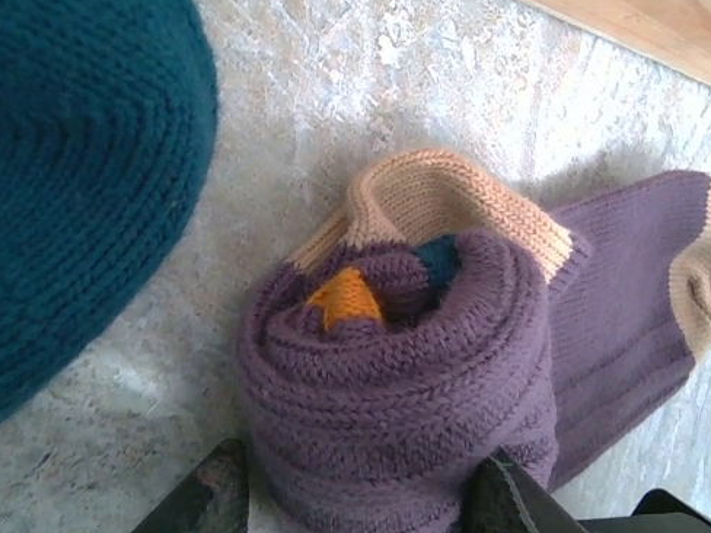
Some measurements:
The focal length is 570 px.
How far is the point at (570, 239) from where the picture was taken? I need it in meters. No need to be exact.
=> 0.10
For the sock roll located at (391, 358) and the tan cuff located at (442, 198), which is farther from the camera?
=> tan cuff
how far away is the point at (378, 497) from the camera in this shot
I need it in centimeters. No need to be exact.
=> 8
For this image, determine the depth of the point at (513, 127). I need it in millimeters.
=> 136
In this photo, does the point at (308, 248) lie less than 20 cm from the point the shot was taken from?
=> yes
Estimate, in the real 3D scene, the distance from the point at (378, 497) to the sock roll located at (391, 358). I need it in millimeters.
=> 19
